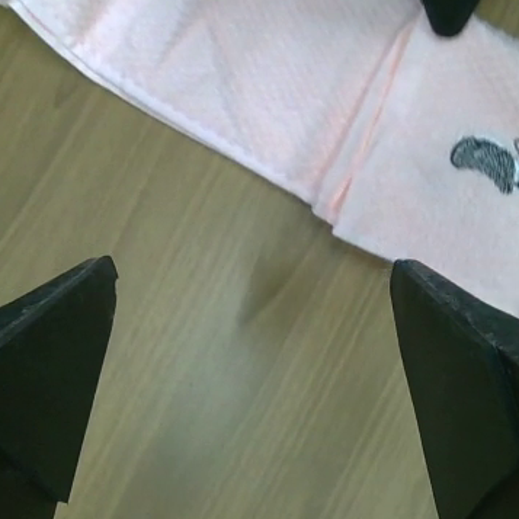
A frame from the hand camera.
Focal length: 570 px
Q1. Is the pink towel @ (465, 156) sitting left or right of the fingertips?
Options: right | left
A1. right

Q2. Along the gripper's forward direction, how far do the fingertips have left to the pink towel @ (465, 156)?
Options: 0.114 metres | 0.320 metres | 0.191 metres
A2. 0.114 metres

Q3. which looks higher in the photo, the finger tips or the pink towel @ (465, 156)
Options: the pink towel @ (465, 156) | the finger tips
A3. the pink towel @ (465, 156)

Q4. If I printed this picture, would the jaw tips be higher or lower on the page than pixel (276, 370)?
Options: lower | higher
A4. higher

